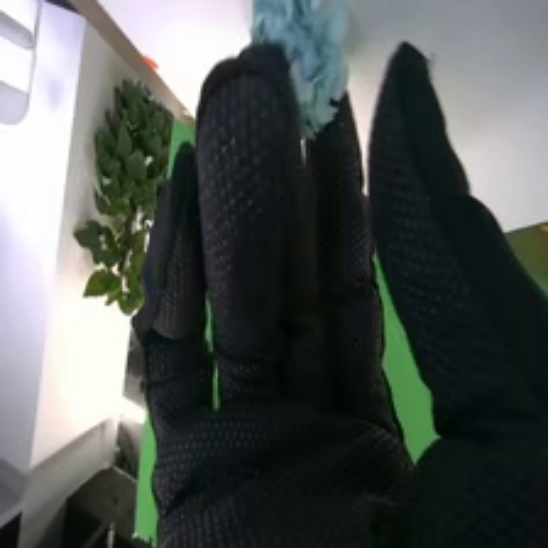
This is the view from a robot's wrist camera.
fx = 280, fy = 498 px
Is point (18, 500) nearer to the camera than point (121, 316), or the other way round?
point (18, 500)
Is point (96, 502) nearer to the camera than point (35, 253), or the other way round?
point (35, 253)
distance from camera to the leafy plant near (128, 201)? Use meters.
roughly 2.73 m
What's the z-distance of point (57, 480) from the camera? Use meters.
roughly 2.78 m
